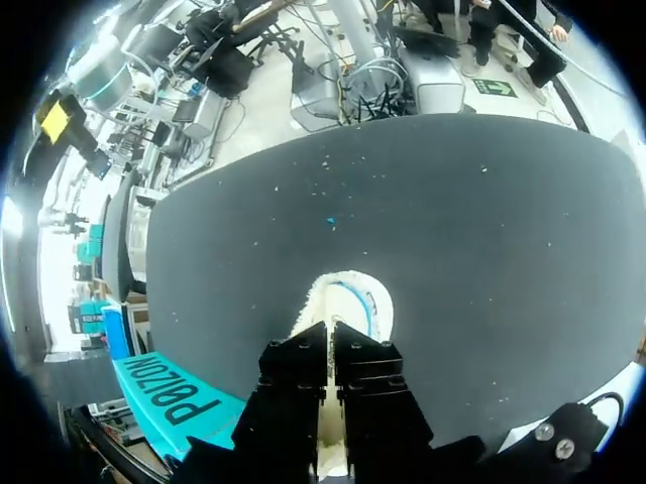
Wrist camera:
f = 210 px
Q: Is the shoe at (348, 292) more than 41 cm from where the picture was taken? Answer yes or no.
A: No.
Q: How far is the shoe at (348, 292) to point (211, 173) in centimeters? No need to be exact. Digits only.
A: 32
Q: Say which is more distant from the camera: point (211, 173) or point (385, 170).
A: point (211, 173)
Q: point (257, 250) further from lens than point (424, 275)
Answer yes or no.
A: Yes.
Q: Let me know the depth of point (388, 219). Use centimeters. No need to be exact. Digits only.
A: 20
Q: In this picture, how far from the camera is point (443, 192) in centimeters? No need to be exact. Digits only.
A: 18
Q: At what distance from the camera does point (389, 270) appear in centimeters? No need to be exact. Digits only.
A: 20
